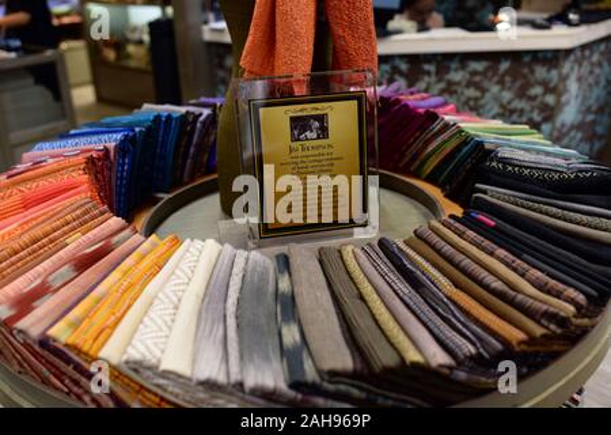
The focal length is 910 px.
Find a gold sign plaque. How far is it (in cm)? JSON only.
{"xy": [311, 162], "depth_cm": 115.7}
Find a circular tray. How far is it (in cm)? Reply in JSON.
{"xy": [207, 210], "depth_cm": 136.6}
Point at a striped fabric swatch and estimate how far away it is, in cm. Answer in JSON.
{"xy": [494, 283], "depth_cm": 100.5}
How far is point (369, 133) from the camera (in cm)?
118.0
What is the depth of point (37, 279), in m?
1.021
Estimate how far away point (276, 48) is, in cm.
113.3
